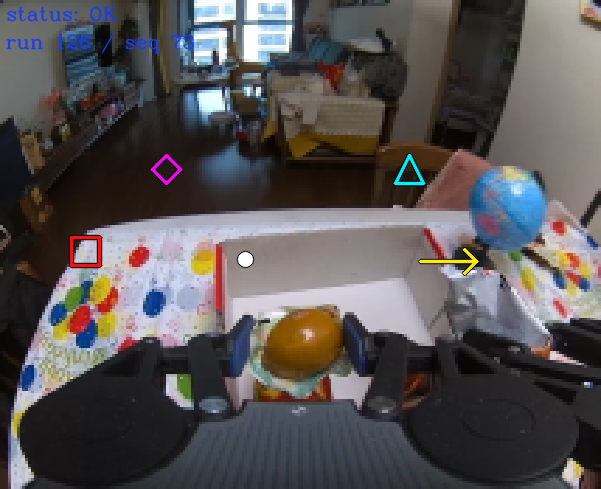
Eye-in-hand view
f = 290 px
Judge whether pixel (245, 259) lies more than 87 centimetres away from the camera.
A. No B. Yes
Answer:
A.
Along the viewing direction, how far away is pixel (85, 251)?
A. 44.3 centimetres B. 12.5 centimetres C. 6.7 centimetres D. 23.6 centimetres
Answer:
A.
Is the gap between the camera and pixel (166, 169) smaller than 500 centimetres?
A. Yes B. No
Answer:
A.
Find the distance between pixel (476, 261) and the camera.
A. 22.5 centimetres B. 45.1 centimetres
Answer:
B.
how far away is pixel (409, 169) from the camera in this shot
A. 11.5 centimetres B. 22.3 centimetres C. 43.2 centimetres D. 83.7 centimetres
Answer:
D.
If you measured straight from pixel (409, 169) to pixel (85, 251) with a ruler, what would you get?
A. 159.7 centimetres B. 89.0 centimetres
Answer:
B.
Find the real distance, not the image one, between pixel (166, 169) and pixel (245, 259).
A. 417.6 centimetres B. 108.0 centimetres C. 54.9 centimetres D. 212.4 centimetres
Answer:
D.
